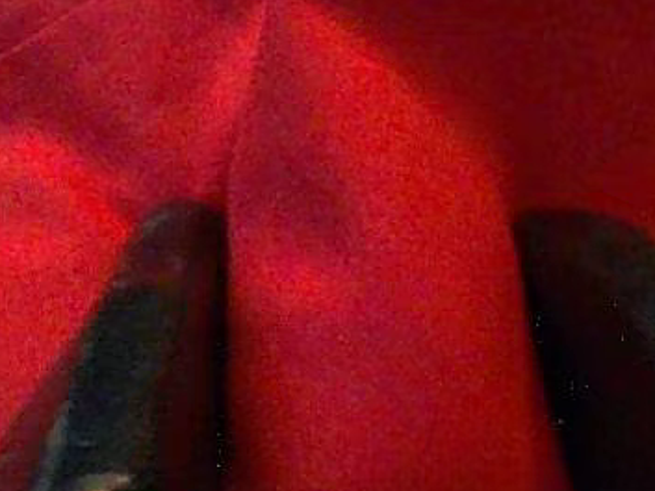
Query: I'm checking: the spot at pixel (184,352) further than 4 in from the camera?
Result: No
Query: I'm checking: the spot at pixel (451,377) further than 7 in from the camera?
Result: No
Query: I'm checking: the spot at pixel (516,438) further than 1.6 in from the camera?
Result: Yes
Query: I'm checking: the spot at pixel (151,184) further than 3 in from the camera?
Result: Yes
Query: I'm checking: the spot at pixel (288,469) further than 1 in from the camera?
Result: Yes
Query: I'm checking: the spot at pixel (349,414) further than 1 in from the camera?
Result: Yes
